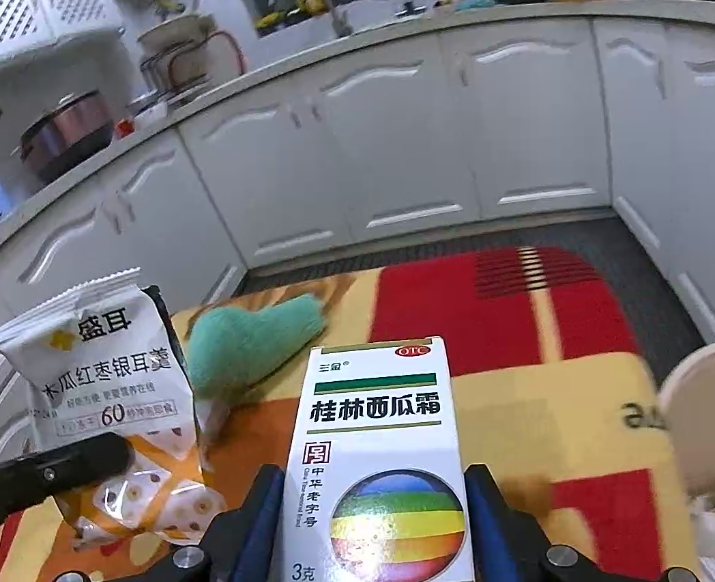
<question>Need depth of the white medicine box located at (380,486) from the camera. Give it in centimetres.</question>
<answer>9.9cm.</answer>
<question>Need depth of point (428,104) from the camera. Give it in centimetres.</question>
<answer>119.4cm.</answer>
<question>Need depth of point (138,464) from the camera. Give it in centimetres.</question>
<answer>15.1cm.</answer>
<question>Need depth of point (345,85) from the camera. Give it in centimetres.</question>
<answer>119.3cm.</answer>
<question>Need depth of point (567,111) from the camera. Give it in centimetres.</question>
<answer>111.2cm.</answer>
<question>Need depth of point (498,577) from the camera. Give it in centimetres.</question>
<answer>6.9cm.</answer>
